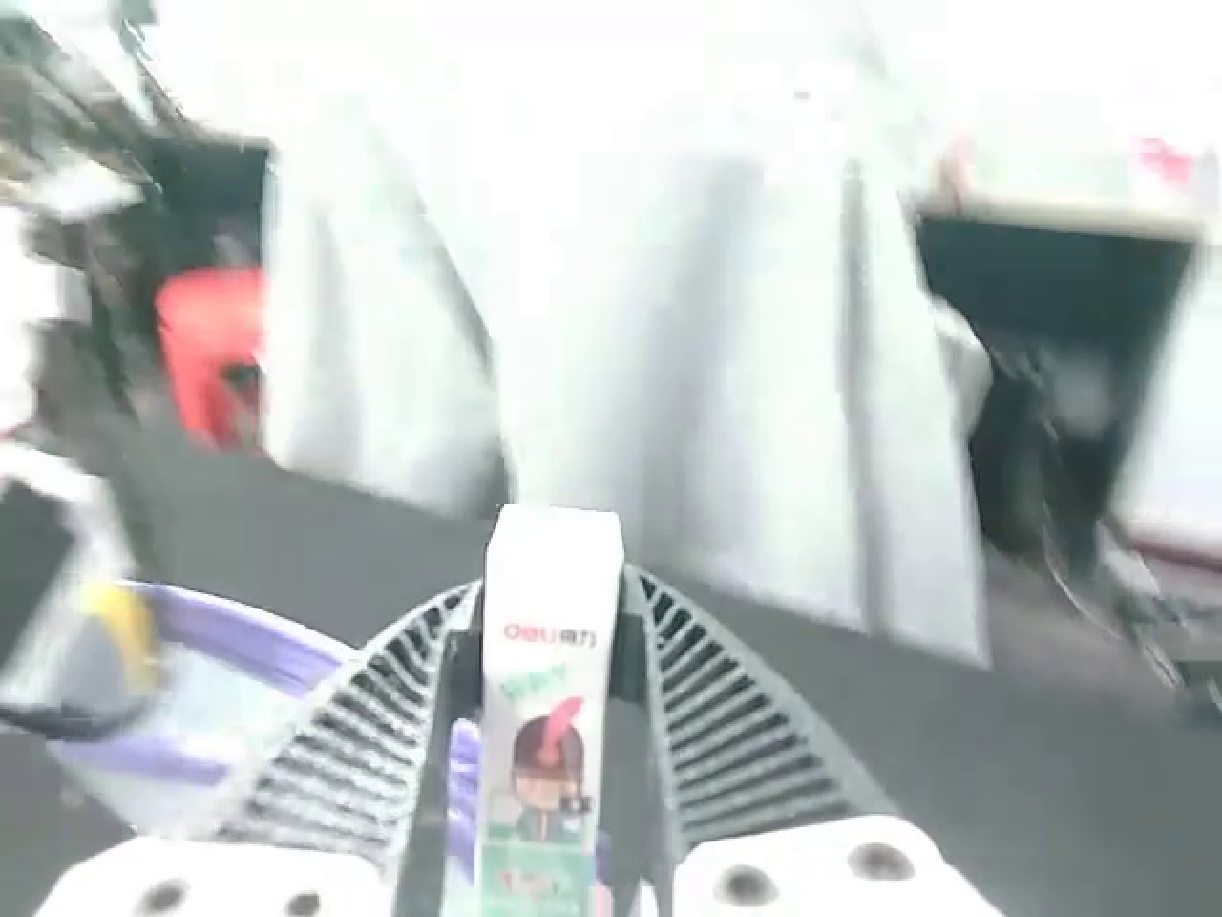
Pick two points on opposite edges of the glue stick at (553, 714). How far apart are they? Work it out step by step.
True span ≈ 1.7 cm
Edges: (483, 709), (603, 718)
Span in pixels = √((603 - 483)² + (718 - 709)²) = 120 px
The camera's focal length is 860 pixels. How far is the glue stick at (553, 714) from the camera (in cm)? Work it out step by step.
Distance from the camera = focal length × true span / span in pixels = 860 × 1.7 / 120 = 12.2 cm
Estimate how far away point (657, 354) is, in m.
0.564
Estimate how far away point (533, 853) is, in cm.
13.0
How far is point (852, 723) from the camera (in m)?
0.406
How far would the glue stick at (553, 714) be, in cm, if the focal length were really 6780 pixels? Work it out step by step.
Distance from the camera = focal length × true span / span in pixels = 6780 × 1.7 / 120 = 96.0 cm
